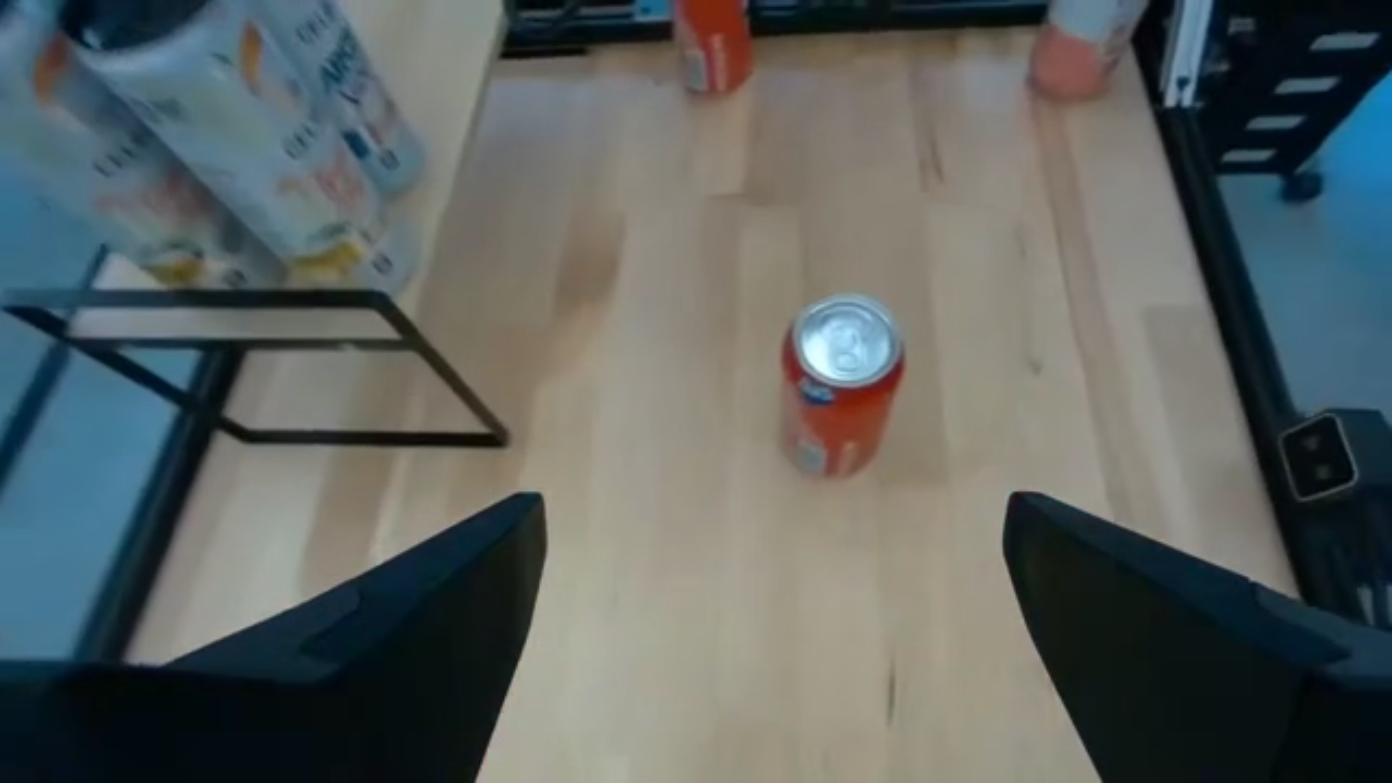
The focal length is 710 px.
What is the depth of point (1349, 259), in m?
1.36
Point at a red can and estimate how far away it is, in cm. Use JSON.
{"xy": [842, 346], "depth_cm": 35.9}
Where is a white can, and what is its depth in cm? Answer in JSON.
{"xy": [185, 55], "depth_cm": 23.5}
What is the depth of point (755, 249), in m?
0.54
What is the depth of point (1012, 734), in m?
0.38
